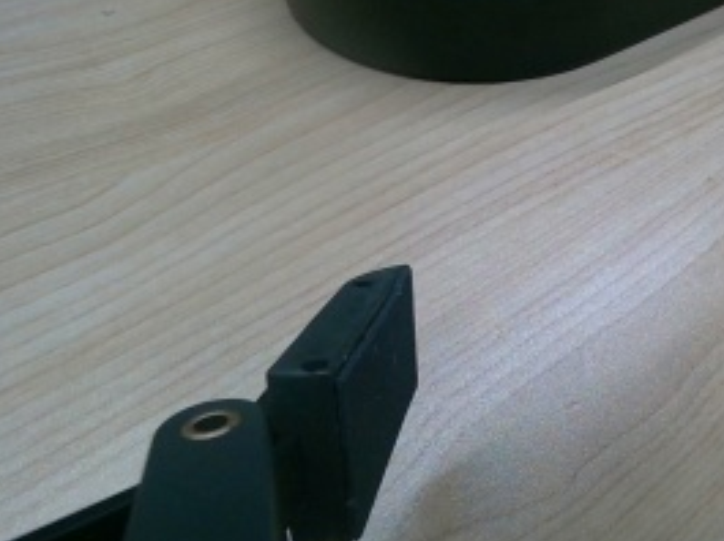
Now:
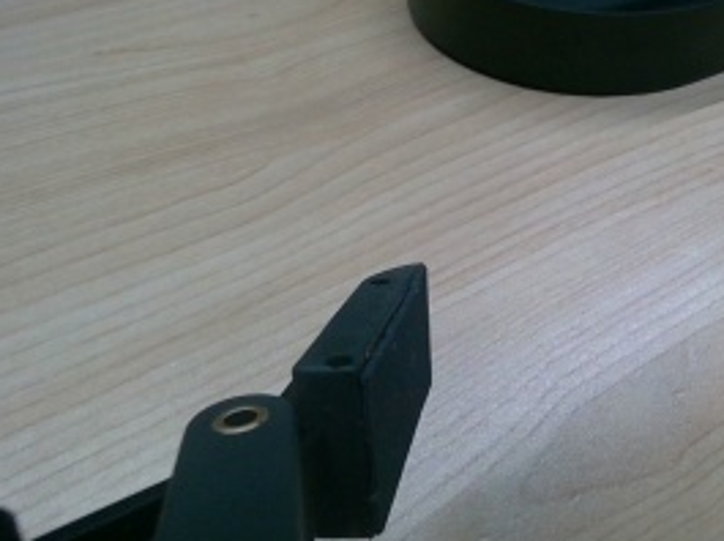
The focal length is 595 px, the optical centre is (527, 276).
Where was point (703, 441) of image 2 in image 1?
[600, 456]
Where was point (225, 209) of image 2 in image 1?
[67, 236]
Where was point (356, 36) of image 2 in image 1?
[226, 31]
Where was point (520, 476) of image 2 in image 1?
[398, 517]
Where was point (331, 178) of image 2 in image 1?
[193, 193]
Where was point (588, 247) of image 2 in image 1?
[478, 249]
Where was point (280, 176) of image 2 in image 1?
[133, 194]
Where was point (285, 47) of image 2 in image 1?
[145, 48]
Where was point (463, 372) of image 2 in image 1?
hidden
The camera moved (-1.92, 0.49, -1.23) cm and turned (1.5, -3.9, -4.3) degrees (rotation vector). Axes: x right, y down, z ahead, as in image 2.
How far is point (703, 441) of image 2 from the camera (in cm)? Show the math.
In image 1: (600, 456)
Lens distortion: small
Without the rotation = (600, 456) rotated by (-1.5, 3.9, 4.3) degrees = (628, 482)
Parallax in x = 628 − 703 = -75 px
Pixels from centre = 628 − 527 = 101 px
Depth = (focal length × move right − pixels from centre × move ahead) / parallax = (595 × (-1.92) − 101 × (-1.23)) / (-75) = (-1142.4 − (-124.23)) / (-75) = -1018.17 / (-75) = 13.6 cm
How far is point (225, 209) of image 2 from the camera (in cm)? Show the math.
In image 1: (67, 236)
Lens distortion: small
Without the rotation = (67, 236) rotated by (-1.5, 3.9, 4.3) degrees = (133, 222)
Parallax in x = 133 − 225 = -92 px
Pixels from centre = 133 − 527 = -394 px
Depth = (focal length × move right − pixels from centre × move ahead) / parallax = (595 × (-1.92) − (-394) × (-1.23)) / (-92) = (-1142.4 − 484.62) / (-92) = -1627.02 / (-92) = 17.7 cm
